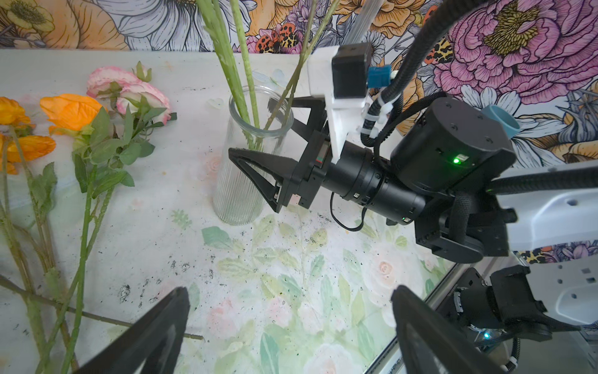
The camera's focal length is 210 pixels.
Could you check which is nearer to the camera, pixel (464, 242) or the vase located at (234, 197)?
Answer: pixel (464, 242)
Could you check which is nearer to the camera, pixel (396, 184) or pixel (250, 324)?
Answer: pixel (396, 184)
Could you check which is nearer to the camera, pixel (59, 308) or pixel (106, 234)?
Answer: pixel (59, 308)
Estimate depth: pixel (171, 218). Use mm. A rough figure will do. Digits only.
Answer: 322
